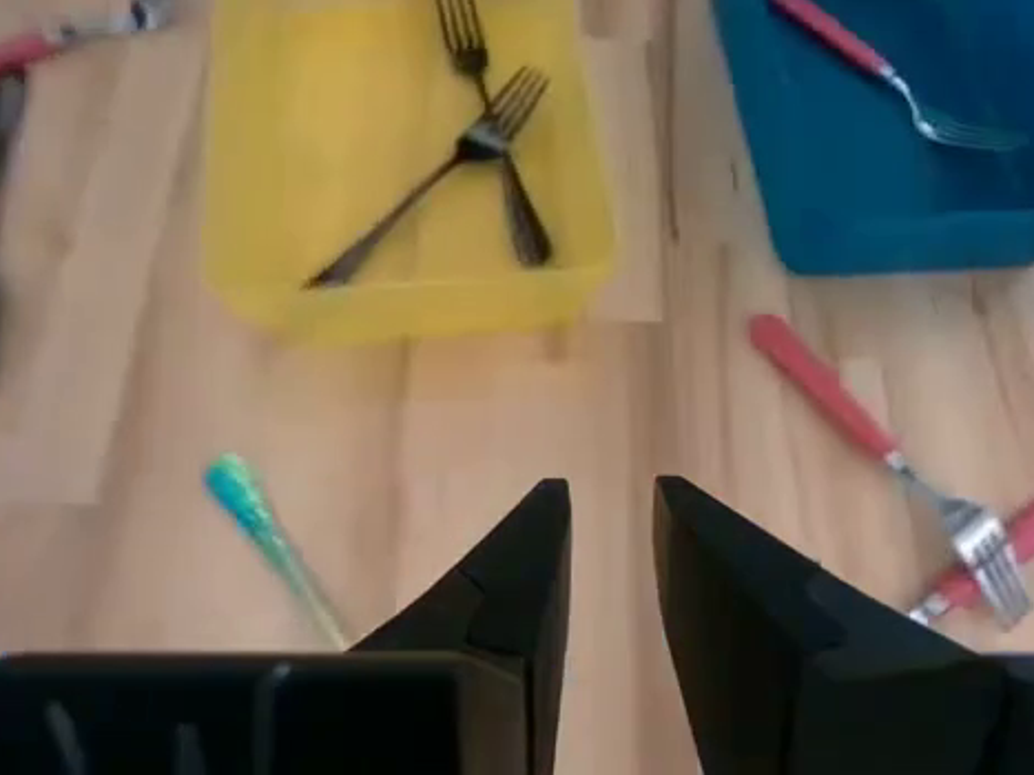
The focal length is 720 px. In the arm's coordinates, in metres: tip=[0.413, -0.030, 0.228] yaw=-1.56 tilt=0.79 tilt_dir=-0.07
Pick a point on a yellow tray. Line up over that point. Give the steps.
Yellow tray: pixel (346, 107)
Where the gripper would land: (531, 639)
Offset right in the picture ≈ -0.114 m
Offset up in the picture ≈ 0.293 m
Picture right, in the arm's axes = (cos(yaw), sin(yaw)) = (cos(-1.56), sin(-1.56)) = (0.011, -1.000)
Picture up, in the arm's axes = (-sin(yaw), cos(yaw)) = (1.000, 0.011)
Move = offset right * picture right + offset up * picture up = -0.114 * (0.011, -1.000) + 0.293 * (1.000, 0.011) = (0.292, 0.117) m
Target = tip + move = (0.413, -0.030) + (0.292, 0.117) = (0.705, 0.087) m
Distance to move = sqrt(0.292^2 + 0.117^2) = 0.315 m
Lined up before moving (within 0.02 m)? 0.315 >= 0.02, so no
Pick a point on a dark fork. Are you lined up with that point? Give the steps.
Dark fork: pixel (483, 142)
Where the gripper would land: (531, 639)
Offset right in the picture ≈ -0.032 m
Offset up in the picture ≈ 0.268 m
Picture right, in the arm's axes = (cos(yaw), sin(yaw)) = (cos(-1.56), sin(-1.56)) = (0.011, -1.000)
Picture up, in the arm's axes = (-sin(yaw), cos(yaw)) = (1.000, 0.011)
Move = offset right * picture right + offset up * picture up = -0.032 * (0.011, -1.000) + 0.268 * (1.000, 0.011) = (0.268, 0.035) m
Target = tip + move = (0.413, -0.030) + (0.268, 0.035) = (0.681, 0.005) m
Distance to move = sqrt(0.268^2 + 0.035^2) = 0.270 m
Lined up (within 0.02 m)? 0.270 >= 0.02, so no
